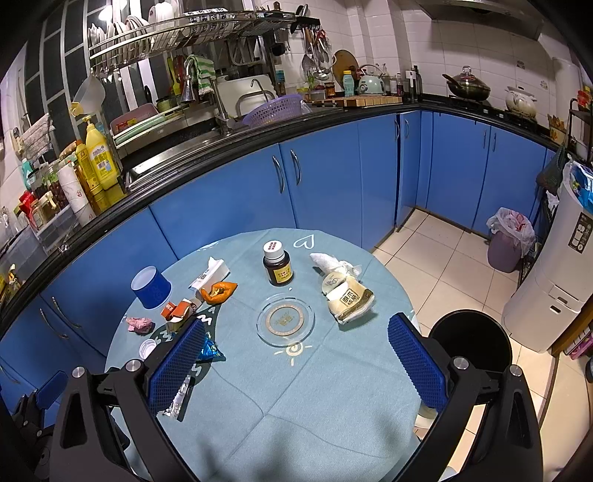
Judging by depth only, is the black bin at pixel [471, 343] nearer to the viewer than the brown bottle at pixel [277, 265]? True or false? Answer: false
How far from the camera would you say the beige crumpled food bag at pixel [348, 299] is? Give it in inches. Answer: 12.2 in
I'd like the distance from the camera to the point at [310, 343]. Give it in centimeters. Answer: 29.0 cm
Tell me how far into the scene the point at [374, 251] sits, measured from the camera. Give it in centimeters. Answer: 126.1 cm
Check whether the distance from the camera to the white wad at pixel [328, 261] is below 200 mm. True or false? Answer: false
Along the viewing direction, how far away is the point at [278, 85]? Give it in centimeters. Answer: 93.8 cm
